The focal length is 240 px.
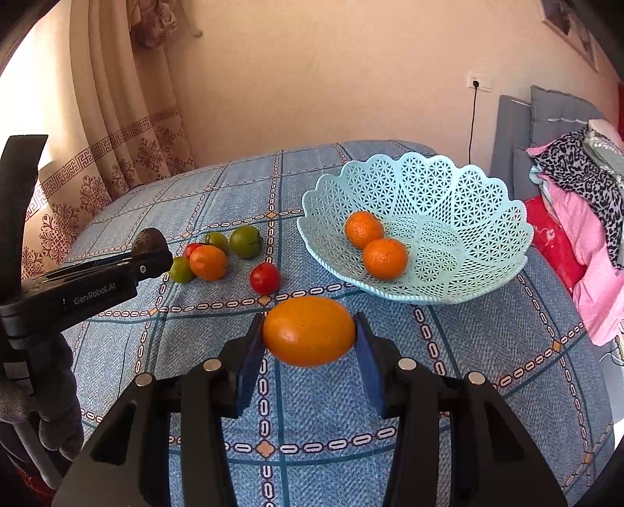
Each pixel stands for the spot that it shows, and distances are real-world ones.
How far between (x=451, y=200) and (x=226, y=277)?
266mm

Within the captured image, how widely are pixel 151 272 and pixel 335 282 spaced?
0.505 feet

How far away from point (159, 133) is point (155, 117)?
3.19 inches

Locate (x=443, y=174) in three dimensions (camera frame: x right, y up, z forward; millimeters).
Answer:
(162, 100, 245)

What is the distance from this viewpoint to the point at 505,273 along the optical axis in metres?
0.13

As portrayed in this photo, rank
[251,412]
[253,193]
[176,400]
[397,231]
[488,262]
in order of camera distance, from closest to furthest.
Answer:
[176,400] → [251,412] → [488,262] → [397,231] → [253,193]

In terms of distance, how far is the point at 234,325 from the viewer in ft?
0.64

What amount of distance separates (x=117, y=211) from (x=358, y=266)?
530 mm

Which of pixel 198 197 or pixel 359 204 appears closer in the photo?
pixel 359 204

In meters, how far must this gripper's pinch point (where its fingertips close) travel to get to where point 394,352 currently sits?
0.06

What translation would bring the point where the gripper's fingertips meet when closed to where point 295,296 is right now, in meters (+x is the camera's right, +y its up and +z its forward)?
(-0.014, 0.002, 0.081)

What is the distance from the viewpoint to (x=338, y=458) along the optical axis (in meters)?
0.11

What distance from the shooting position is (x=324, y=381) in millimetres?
152

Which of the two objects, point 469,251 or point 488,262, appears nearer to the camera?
point 488,262

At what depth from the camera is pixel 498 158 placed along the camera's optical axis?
1009 millimetres

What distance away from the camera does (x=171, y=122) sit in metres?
0.85

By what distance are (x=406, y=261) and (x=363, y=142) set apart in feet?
1.26

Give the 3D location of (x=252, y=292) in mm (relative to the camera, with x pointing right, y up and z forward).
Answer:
(-54, -33, 220)

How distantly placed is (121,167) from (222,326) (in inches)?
29.07

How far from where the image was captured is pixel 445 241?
0.22m

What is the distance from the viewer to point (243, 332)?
0.19 metres

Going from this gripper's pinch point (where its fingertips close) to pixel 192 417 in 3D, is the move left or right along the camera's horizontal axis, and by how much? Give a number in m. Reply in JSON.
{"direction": "left", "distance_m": 0.033}

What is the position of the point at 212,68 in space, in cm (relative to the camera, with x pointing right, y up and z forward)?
(-44.4, 86.4, 77.3)

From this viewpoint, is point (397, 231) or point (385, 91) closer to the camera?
point (397, 231)

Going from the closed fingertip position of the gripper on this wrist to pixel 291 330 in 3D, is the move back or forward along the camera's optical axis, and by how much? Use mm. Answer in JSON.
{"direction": "back", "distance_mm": 28}

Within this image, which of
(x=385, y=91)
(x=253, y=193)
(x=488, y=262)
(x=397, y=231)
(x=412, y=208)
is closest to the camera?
(x=488, y=262)

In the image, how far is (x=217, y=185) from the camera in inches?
15.82
